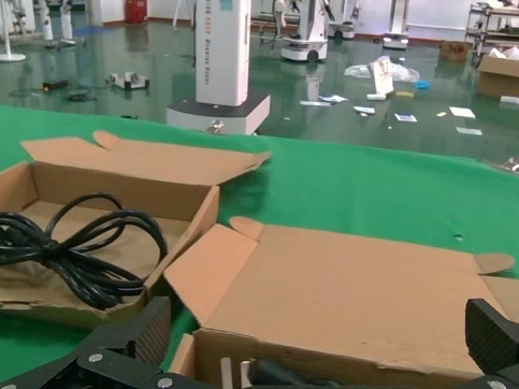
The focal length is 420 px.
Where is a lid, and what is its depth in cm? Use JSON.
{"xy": [148, 160], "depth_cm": 63.1}
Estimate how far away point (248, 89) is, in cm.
315.3
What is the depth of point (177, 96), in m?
3.943
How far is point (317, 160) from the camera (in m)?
0.716
